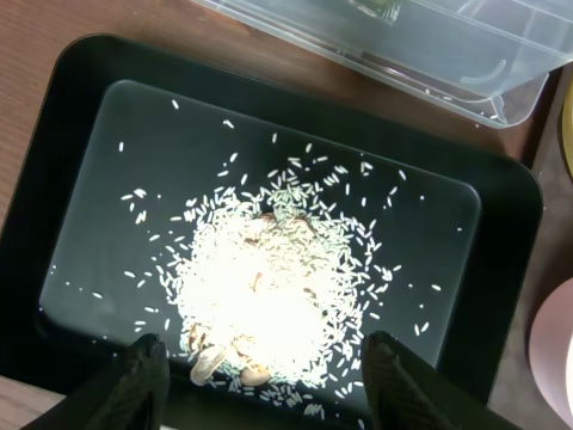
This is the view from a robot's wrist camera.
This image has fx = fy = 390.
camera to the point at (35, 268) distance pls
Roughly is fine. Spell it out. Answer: two hundred eighteen millimetres
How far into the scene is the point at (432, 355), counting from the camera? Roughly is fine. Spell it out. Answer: two hundred forty-six millimetres
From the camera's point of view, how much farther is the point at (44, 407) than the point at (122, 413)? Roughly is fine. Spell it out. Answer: one hundred fifty-nine millimetres
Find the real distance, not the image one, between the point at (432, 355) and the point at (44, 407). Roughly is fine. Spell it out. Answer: two hundred forty-one millimetres
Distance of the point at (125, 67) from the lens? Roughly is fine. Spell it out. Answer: two hundred twenty-one millimetres
